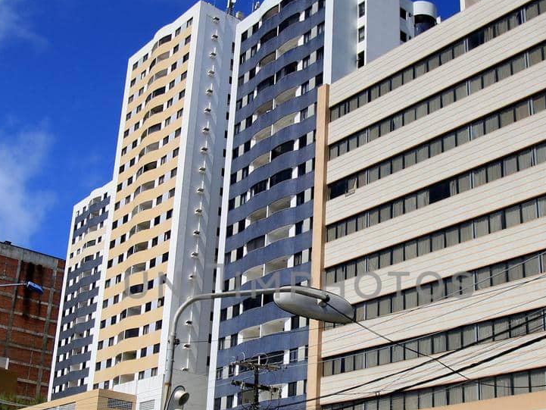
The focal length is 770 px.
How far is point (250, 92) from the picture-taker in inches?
2974

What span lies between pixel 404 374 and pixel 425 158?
512 inches

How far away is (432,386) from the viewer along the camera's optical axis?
40.8 metres

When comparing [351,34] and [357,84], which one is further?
[351,34]

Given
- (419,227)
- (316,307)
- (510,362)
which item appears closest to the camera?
(316,307)

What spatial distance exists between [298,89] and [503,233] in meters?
32.7

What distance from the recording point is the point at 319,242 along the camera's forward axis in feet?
169

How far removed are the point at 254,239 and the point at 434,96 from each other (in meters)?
24.8

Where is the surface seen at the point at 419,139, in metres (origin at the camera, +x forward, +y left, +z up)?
(47.19, -8.93, 3.92)

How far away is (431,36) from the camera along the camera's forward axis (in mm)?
49483

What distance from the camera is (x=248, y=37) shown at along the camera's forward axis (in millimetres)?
79871

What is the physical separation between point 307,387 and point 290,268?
14168 millimetres

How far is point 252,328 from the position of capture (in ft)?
216

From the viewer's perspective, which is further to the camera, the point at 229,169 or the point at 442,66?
the point at 229,169

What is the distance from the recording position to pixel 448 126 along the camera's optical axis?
150ft

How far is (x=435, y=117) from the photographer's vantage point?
46819mm

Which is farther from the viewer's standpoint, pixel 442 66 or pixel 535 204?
pixel 442 66

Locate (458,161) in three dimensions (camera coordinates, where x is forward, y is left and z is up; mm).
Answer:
(44034, -10614, 2428)

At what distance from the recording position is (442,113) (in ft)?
152

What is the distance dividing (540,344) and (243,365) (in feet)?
72.8

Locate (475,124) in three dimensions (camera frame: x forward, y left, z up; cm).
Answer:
(4419, -1156, 453)

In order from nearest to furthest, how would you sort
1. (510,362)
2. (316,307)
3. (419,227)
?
(316,307) < (510,362) < (419,227)

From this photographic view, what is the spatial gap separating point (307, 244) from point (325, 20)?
20.8m
